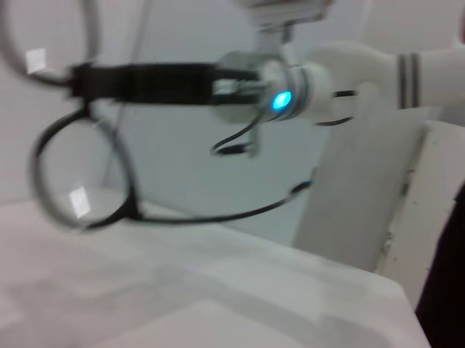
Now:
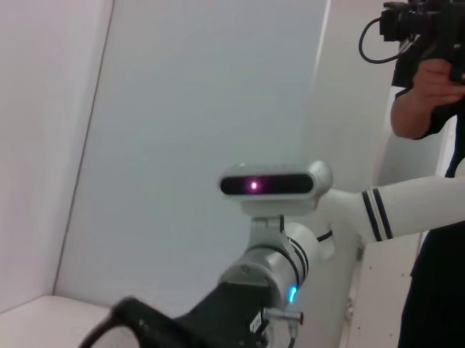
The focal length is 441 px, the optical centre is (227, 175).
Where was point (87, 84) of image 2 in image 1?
out of view
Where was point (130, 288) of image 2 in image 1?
[173, 186]
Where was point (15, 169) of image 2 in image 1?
[69, 58]
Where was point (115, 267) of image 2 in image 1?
[160, 166]
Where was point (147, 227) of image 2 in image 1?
[191, 130]
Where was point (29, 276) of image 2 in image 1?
[82, 165]
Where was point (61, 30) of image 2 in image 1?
out of view
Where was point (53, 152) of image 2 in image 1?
[104, 48]
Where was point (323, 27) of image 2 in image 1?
out of view
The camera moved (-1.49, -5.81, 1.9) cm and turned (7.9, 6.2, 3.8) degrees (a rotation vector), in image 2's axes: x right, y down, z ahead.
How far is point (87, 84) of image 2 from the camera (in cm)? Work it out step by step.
In image 1: out of view, so can't triangulate
Depth ≈ 81.7 cm
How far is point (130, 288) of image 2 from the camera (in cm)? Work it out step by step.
In image 1: (173, 186)
Lens distortion: small
With the camera's turn undone = (173, 186) rotated by (-7.9, -6.2, -3.8) degrees = (126, 254)
Shift in y = 254 − 288 = -34 px
Pixels from centre = 254 − 175 = 79 px
Depth = (focal length × move down − pixels from centre × move ahead) ÷ shift = (441 × (-5.81) − 79 × 1.9) ÷ (-34) = (-2562.21 − 150.1) ÷ (-34) = -2712.31 ÷ (-34) = 79.8 cm
